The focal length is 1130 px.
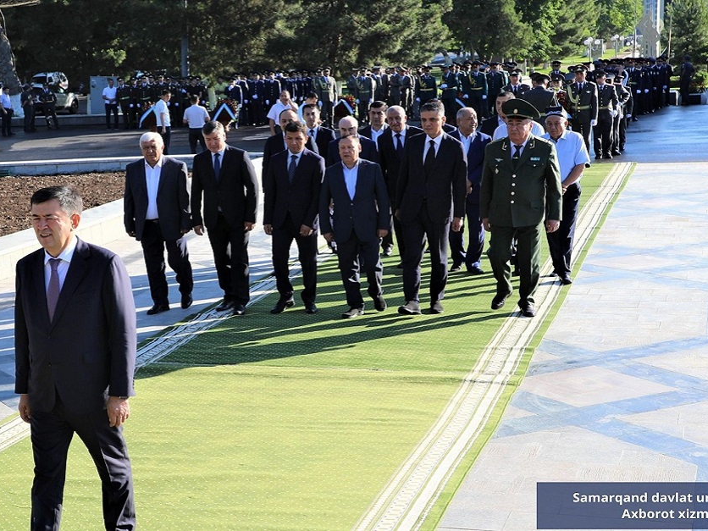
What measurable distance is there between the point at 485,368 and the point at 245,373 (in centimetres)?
172

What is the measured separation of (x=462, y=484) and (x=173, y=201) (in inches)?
193

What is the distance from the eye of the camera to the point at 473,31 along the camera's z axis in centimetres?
5476

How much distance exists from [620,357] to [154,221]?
4.23 meters

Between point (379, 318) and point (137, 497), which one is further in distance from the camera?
point (379, 318)

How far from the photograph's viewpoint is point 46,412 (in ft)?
15.6

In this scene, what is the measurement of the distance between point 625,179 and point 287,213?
10.1 meters

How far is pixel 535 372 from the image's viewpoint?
313 inches

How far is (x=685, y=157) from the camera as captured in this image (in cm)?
2150

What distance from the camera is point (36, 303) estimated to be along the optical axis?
472cm

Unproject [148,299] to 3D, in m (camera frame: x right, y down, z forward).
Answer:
(-1.99, 0.33, 10.84)

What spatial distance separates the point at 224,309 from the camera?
10.3m

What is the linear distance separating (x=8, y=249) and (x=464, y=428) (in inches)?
282

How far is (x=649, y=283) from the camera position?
10709mm

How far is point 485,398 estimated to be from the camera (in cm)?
735

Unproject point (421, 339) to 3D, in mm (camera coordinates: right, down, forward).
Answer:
(534, 585, 8979)

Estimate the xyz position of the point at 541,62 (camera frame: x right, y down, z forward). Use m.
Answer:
(11.99, -13.01, 72.75)

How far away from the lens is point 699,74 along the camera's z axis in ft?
144

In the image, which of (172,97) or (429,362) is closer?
(429,362)

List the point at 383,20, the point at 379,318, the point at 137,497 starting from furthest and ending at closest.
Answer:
the point at 383,20 → the point at 379,318 → the point at 137,497

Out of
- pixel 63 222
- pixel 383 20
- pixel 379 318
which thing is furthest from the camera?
pixel 383 20

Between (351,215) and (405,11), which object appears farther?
(405,11)

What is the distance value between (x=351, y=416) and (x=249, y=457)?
3.09ft
